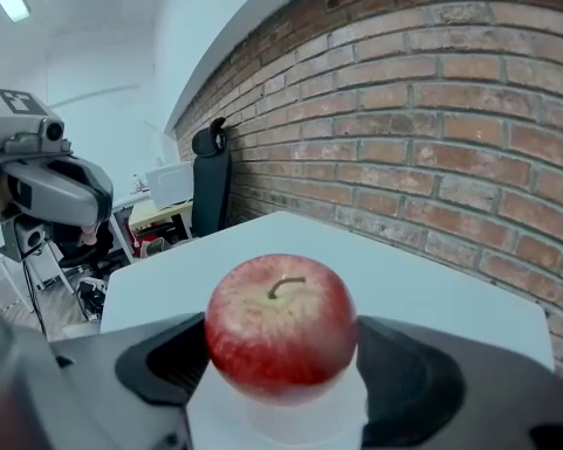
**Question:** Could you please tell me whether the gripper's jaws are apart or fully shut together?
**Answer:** Apart

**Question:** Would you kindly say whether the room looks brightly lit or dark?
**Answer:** Brightly lit

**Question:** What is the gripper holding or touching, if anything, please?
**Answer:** A red apple

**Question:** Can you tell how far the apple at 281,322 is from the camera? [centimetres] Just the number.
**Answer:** 5.9

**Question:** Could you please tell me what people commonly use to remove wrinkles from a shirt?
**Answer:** A clothes iron

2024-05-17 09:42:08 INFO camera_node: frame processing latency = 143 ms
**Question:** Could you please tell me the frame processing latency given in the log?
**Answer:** The frame processing latency was 143 ms.

